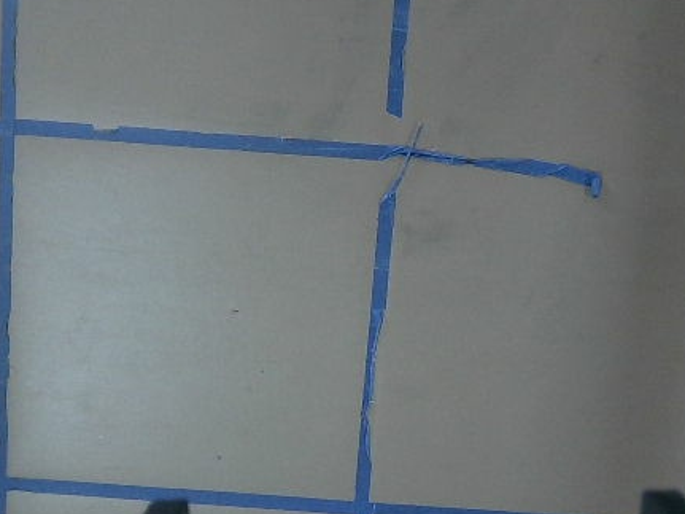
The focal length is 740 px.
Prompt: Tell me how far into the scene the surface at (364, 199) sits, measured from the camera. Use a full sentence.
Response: The image puts the surface at (364, 199) at a depth of 47.2 cm.

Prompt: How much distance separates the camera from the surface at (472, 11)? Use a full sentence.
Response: The scene depth at the surface at (472, 11) is 45.4 cm.

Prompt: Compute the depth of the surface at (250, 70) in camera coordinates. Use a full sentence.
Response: The camera sees the surface at (250, 70) at a depth of 46.2 cm.

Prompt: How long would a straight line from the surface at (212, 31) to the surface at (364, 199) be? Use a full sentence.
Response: The distance separating the surface at (212, 31) and the surface at (364, 199) is roughly 14.2 cm.

